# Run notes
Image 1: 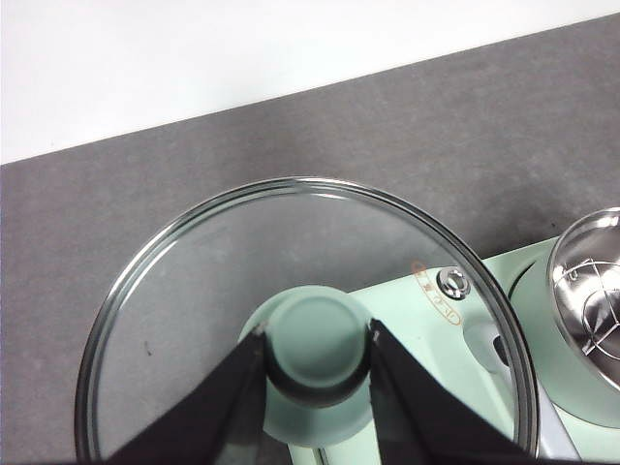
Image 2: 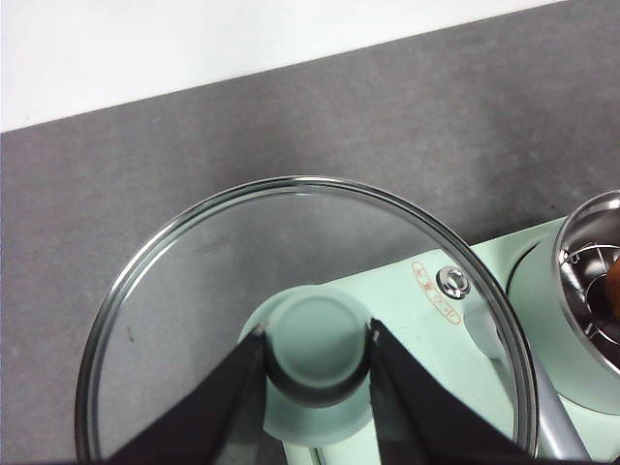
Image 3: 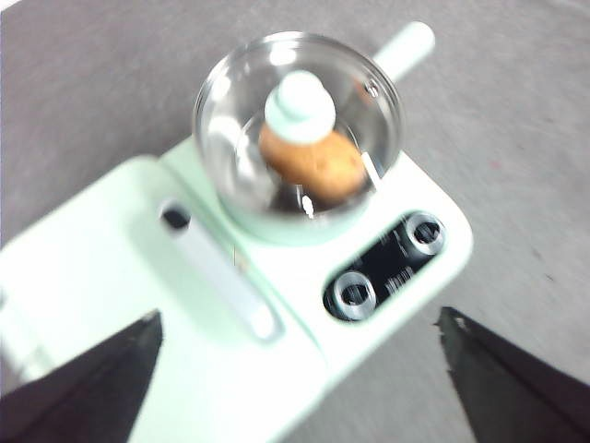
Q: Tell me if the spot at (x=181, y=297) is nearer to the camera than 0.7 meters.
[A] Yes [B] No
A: A
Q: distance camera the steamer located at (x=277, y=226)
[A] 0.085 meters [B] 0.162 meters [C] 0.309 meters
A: C
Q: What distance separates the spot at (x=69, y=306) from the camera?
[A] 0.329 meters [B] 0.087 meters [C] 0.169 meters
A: A
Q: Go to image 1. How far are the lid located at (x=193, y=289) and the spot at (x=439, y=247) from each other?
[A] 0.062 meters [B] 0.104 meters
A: B
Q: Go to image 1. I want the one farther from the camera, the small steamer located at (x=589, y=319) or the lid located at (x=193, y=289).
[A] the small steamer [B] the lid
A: A
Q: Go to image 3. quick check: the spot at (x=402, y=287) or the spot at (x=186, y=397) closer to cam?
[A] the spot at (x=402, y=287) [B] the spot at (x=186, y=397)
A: B
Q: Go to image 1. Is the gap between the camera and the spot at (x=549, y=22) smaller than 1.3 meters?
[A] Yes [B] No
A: A
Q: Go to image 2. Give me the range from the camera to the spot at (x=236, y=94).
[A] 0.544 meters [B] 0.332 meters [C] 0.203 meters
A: A
